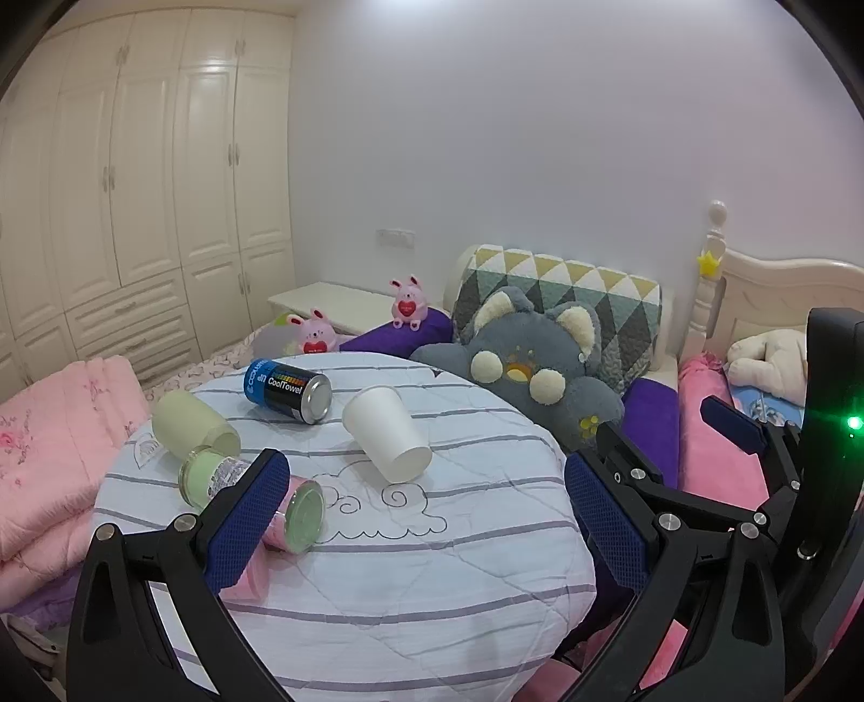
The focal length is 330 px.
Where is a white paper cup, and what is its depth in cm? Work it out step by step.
Pixel: (386, 433)
Opposite edges: (357, 393), (421, 474)
Size in the image = √((421 − 357)² + (474 − 393)²) = 103 px
Real size ≈ 10.6 cm
Distance = focal length × real size / size in the image = 330 × 10.6 / 103 = 34.0 cm
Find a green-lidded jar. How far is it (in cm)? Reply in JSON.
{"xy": [305, 517], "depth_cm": 23.8}
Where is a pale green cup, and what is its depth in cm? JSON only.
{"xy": [195, 425], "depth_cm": 28.9}
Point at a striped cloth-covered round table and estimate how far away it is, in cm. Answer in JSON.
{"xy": [411, 573], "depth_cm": 22.5}
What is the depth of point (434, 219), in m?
1.328
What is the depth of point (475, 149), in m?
1.091
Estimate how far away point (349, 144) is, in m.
1.453
